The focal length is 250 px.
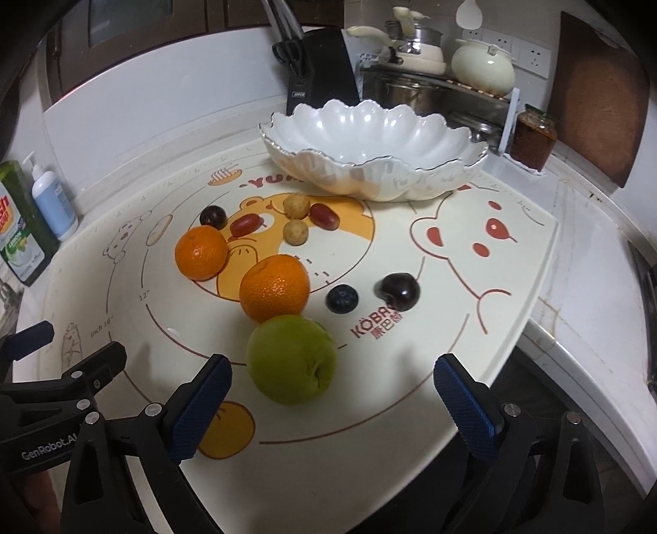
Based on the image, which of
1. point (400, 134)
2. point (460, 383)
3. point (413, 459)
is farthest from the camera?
point (400, 134)

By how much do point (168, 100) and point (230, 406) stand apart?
0.527 m

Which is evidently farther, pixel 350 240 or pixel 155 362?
pixel 350 240

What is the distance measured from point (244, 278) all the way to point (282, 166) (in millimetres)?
146

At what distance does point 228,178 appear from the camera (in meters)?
0.311

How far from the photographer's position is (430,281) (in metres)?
0.195

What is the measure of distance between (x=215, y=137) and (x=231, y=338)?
0.469m

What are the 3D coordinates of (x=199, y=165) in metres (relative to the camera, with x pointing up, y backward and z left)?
(0.197, -0.353, 0.224)

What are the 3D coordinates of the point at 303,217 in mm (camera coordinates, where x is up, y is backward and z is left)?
(63, -242, 28)

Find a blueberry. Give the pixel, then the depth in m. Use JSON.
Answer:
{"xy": [342, 299], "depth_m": 0.170}

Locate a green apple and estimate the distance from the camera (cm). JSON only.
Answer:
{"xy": [292, 360], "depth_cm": 11.1}

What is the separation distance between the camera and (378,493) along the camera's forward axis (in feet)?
0.333

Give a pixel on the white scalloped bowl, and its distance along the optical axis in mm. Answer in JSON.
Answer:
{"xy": [376, 135], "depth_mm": 364}

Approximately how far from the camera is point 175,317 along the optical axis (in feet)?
0.567

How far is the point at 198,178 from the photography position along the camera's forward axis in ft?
1.054

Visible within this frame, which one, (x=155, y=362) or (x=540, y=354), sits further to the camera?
(x=540, y=354)

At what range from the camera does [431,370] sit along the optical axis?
148 mm

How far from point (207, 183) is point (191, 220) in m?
0.088

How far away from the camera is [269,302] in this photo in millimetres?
146

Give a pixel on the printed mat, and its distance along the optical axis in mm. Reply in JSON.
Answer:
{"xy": [472, 349], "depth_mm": 155}

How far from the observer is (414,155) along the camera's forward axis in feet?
1.107
